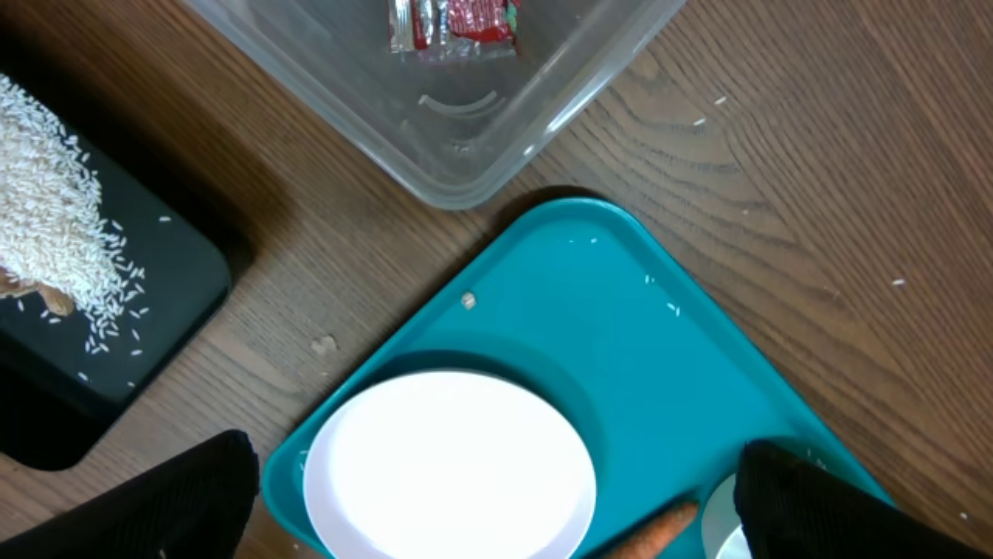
Question: Should the hand be moved left or right to match up with the black tray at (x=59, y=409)?
Answer: Left.

Question: How far forward is the black tray, measured from the fingertips along where the gripper points? No need to be exact.
Answer: 18 cm.

